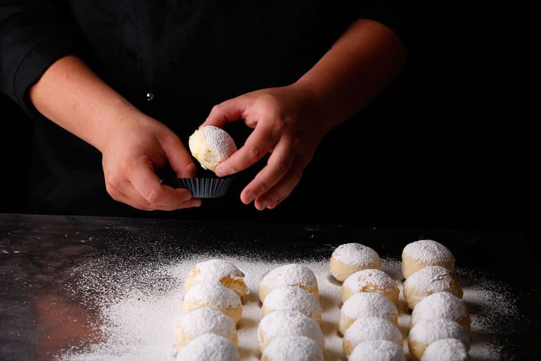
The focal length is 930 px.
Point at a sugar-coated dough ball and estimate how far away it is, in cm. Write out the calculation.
Pixel: (288, 327)
Edges: (257, 327), (320, 329)
Span in the image = √((320 − 257)² + (329 − 327)²) = 63 px
Real span ≈ 4.4 cm
Distance from the camera = focal length × real span ÷ span in the image = 930 × 4.4 ÷ 63 = 65.0 cm
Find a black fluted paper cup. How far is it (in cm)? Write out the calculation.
Pixel: (206, 186)
Edges: (180, 186), (230, 184)
Span in the image = √((230 − 180)² + (186 − 184)²) = 50 px
Real span ≈ 4.1 cm
Distance from the camera = focal length × real span ÷ span in the image = 930 × 4.1 ÷ 50 = 76.3 cm
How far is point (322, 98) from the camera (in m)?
0.79
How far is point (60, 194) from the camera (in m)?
0.88
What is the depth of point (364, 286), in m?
0.70
